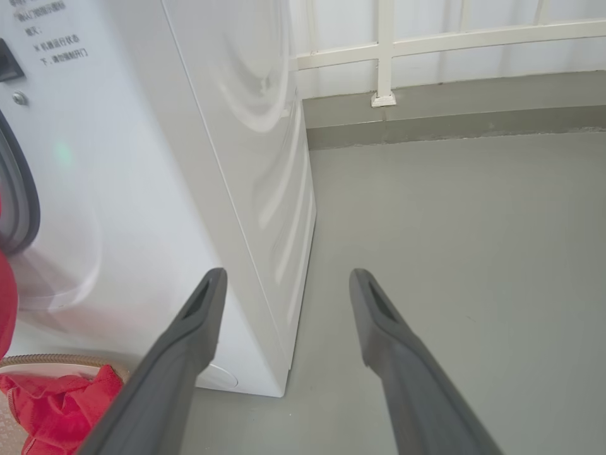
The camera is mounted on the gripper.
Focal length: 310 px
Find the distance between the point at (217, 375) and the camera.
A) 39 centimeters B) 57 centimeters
A
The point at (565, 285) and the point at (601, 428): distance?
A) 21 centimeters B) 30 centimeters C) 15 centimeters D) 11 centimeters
A
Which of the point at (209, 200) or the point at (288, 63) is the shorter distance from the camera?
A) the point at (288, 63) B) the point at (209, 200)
B
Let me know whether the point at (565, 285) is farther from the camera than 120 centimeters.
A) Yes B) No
B
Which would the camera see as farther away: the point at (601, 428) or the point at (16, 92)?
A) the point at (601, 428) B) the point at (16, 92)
A
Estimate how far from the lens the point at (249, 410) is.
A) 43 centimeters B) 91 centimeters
A
